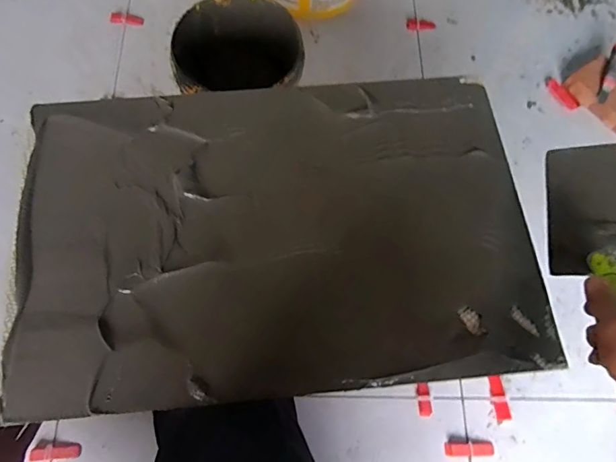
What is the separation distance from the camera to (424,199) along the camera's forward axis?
0.58 metres

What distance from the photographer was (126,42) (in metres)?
1.07

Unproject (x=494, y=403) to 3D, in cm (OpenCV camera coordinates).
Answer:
(35.0, 32.4, 84.4)

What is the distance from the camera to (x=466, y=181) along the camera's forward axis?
1.933 ft

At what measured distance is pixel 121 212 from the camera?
52.6 centimetres

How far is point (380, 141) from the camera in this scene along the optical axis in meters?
0.61

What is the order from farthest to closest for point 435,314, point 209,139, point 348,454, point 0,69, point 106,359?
1. point 0,69
2. point 348,454
3. point 209,139
4. point 435,314
5. point 106,359

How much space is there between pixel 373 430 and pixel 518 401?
285 millimetres

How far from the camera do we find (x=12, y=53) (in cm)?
124.5

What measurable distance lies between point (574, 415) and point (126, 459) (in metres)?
0.82

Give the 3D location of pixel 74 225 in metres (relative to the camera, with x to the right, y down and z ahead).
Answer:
(-0.286, -0.007, 0.515)

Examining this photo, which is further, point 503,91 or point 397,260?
point 503,91

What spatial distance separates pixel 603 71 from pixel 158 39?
1073 millimetres

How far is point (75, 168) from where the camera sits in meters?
0.54

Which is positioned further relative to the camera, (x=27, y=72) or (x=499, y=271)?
(x=27, y=72)

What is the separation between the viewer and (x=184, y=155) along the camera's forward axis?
1.857ft

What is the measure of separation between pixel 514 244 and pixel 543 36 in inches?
33.80

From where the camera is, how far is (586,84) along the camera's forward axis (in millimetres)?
1080

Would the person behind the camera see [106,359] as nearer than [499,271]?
Yes

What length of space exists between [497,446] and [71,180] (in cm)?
85.0

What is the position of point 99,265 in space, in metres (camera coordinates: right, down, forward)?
(-0.248, 0.041, 0.502)

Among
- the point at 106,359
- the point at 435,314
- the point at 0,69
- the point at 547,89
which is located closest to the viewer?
the point at 106,359

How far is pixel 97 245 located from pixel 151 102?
21.6cm
